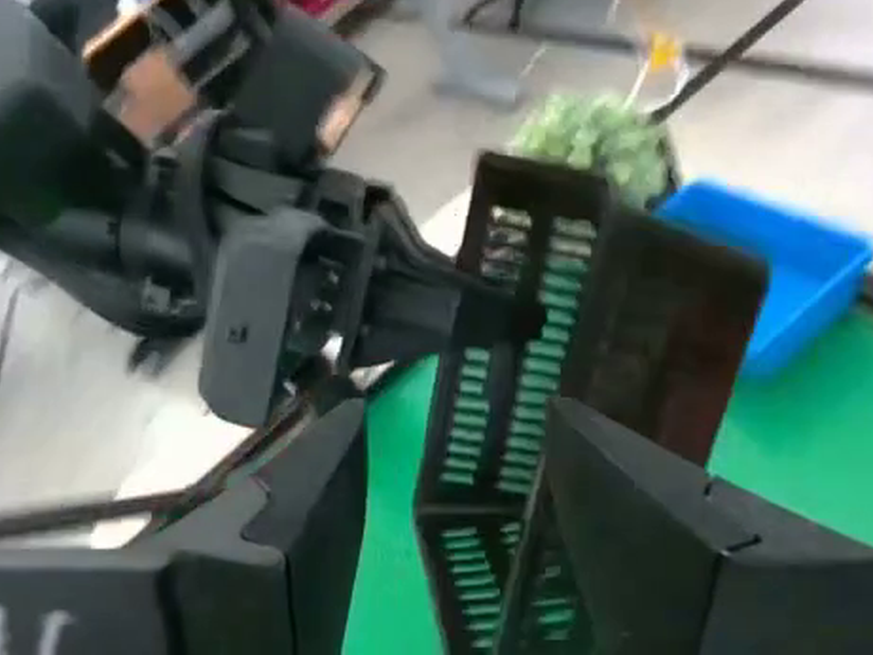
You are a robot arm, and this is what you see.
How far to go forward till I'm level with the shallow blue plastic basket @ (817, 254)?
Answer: Approximately 330 mm.
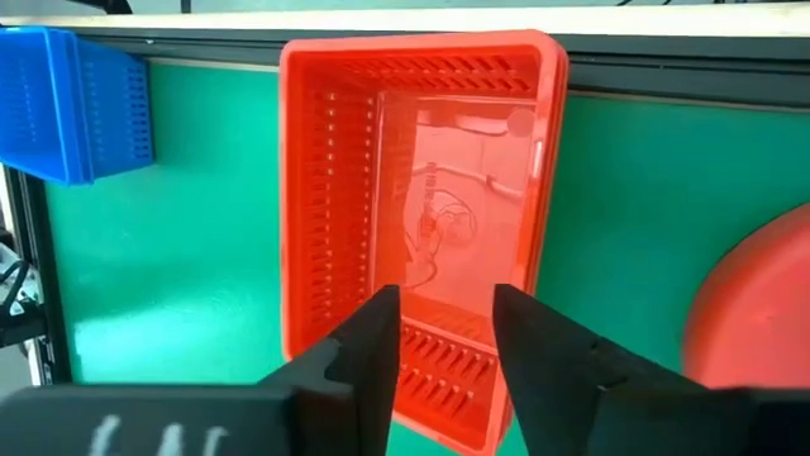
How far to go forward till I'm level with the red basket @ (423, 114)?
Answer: Approximately 119 mm.
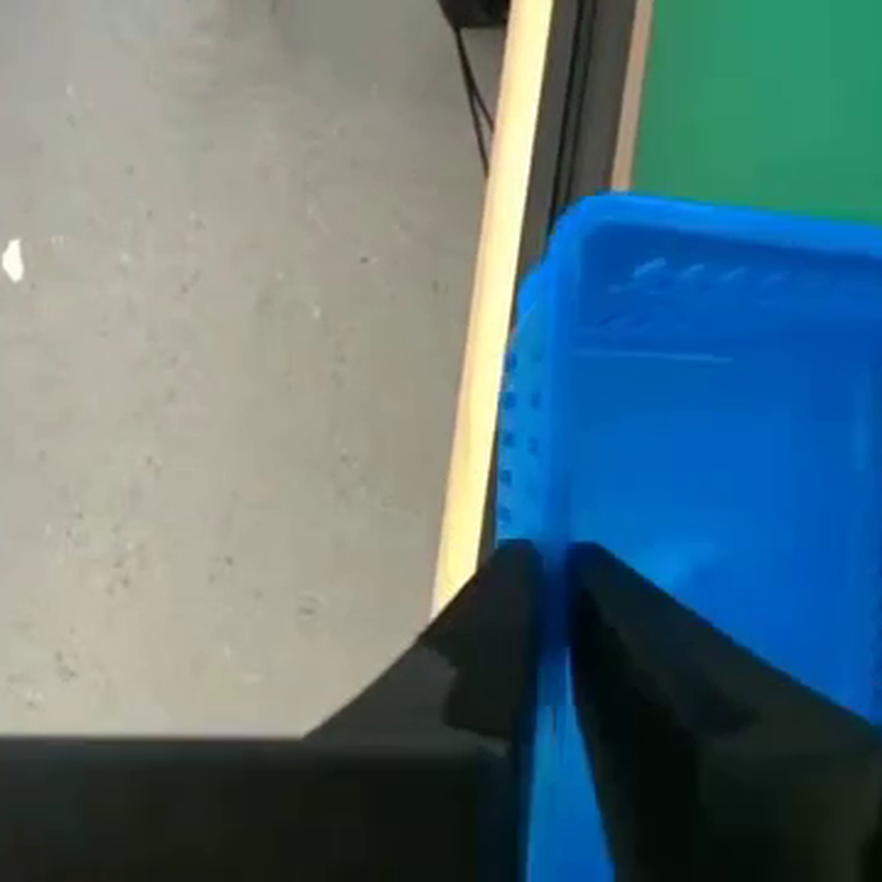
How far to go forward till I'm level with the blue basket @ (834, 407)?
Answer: Approximately 68 mm.
